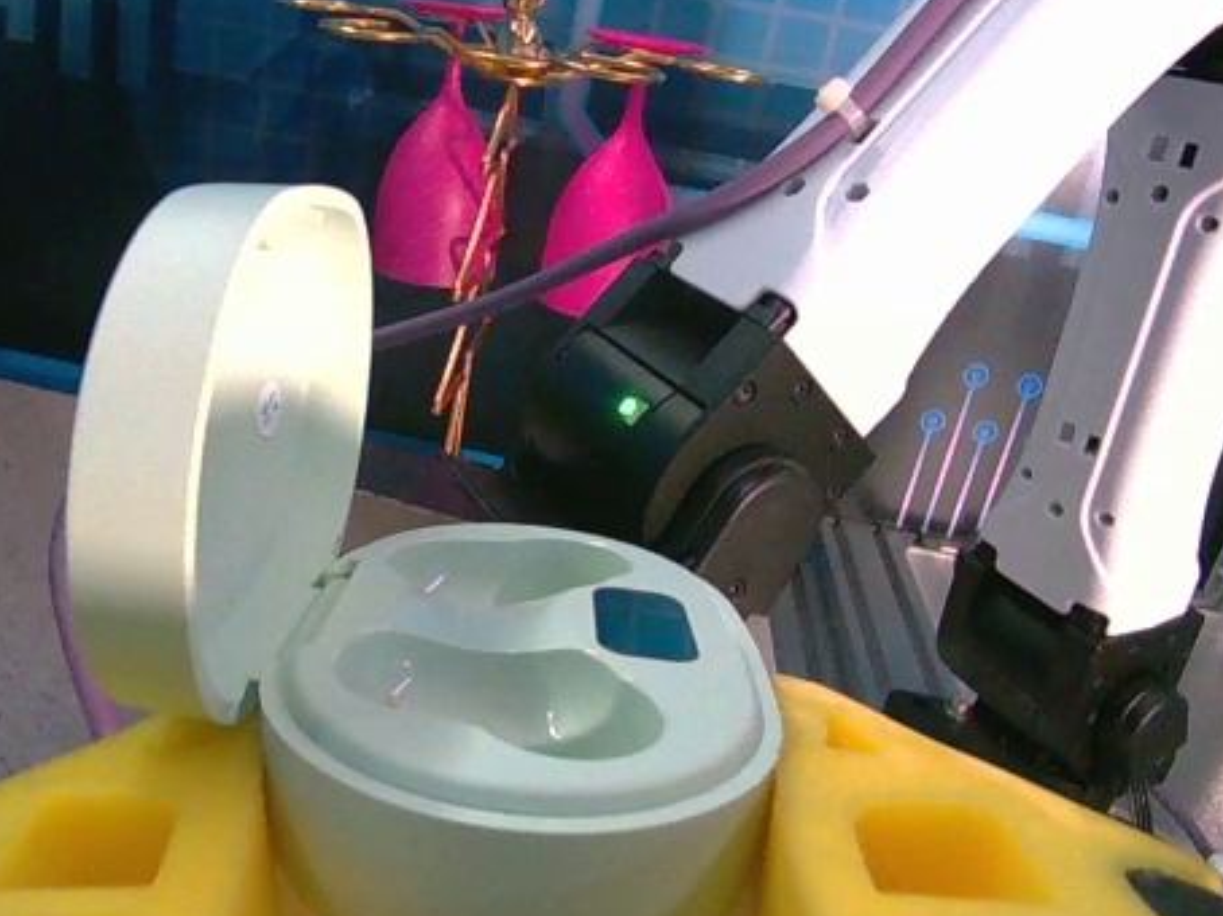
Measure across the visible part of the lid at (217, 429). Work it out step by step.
Actual size ≈ 3.9 cm
Endpoints: (183, 713), (248, 186)
Size in pixels = √((248 − 183)² + (713 − 186)²) = 531 px
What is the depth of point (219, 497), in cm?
8.4
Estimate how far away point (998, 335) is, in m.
0.71
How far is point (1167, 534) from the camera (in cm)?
38.0
